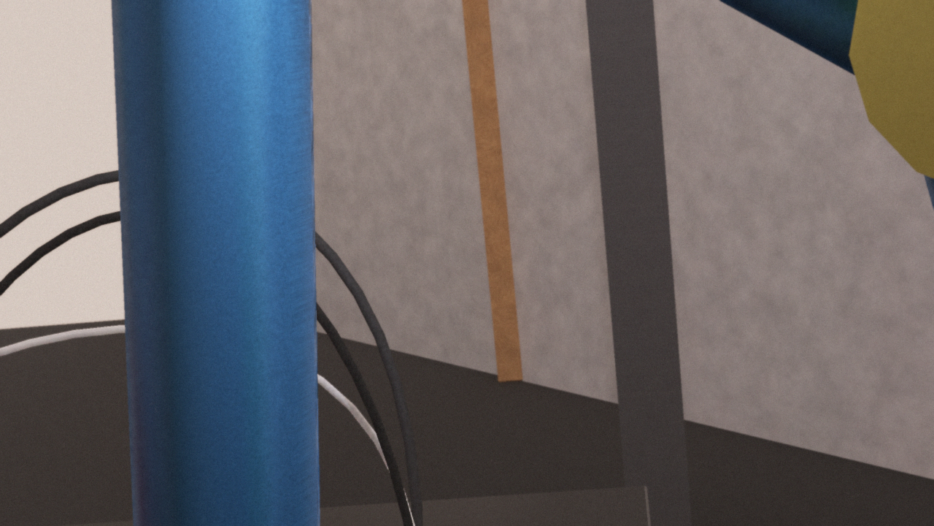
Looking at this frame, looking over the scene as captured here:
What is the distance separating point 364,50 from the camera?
179.89 inches

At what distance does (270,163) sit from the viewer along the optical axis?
68.5cm

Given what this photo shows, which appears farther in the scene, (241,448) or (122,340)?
(122,340)

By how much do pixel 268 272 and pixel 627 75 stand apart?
7.015 ft

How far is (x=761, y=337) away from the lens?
359.8 cm

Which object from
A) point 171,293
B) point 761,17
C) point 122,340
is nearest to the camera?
point 761,17

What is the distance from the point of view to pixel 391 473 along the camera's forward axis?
1052 millimetres

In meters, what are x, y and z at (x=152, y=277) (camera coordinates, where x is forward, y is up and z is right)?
(0.693, -0.006, -0.129)

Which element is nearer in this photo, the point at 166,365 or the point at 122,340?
the point at 166,365

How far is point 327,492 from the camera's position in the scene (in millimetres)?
3581

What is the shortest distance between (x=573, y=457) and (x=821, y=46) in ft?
10.071

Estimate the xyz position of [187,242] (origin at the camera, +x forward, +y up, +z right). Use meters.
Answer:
(0.683, 0.008, -0.113)

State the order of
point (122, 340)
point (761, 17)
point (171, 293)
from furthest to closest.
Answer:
point (122, 340) > point (171, 293) > point (761, 17)

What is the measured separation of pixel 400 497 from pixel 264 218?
409 mm

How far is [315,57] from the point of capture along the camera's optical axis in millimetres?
4769

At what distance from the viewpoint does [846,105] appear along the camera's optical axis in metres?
3.294

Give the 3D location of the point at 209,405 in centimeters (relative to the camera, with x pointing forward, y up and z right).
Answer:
(69.7, -5.9, -10.6)

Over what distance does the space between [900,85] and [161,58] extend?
0.934 ft

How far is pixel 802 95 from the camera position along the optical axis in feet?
11.079

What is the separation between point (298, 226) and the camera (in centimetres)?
70.3

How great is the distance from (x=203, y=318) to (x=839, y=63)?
27.1 centimetres

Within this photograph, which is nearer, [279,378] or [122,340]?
[279,378]

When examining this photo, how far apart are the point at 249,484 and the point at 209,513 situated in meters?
0.021
